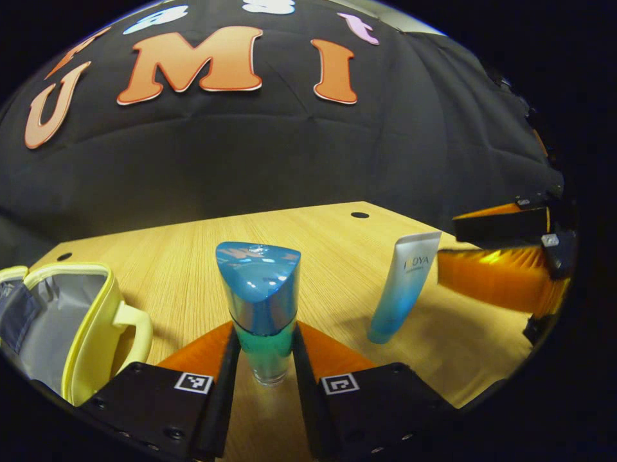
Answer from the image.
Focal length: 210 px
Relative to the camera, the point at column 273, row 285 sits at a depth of 0.08 m.
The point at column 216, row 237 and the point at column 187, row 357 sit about 0.41 m from each other.
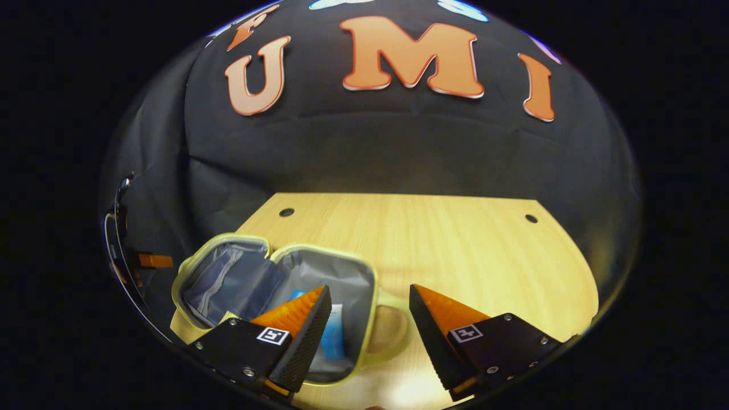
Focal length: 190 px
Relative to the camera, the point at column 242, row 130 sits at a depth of 0.45 m.
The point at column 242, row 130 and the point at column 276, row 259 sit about 0.49 m from each other.
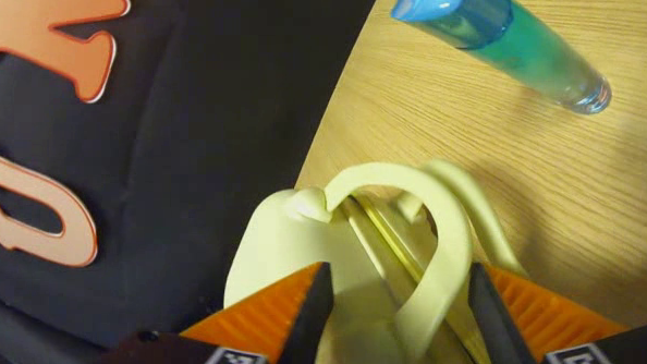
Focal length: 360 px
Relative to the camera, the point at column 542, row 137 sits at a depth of 0.23 m.
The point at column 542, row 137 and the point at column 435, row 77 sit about 0.19 m from each other.
